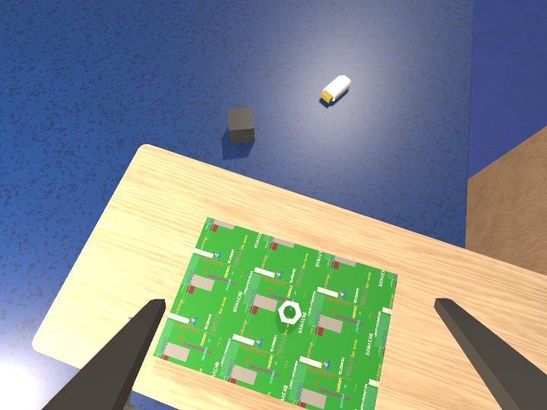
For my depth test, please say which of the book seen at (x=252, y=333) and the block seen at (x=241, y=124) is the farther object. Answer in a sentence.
Comparing the book seen at (x=252, y=333) with the block seen at (x=241, y=124), the object at greater depth is the block.
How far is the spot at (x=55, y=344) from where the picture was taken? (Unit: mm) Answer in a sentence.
The range from the camera to the spot at (x=55, y=344) is 311 mm.
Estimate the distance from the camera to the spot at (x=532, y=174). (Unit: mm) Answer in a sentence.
The range from the camera to the spot at (x=532, y=174) is 737 mm.
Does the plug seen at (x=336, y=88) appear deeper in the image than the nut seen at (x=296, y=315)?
yes
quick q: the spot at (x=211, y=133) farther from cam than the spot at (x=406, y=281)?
yes
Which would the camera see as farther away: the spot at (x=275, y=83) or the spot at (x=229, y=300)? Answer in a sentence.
As for the spot at (x=275, y=83) and the spot at (x=229, y=300), the farther away is the spot at (x=275, y=83).
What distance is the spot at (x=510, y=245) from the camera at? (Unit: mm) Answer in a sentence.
From the viewpoint of this photo, the spot at (x=510, y=245) is 758 mm away.
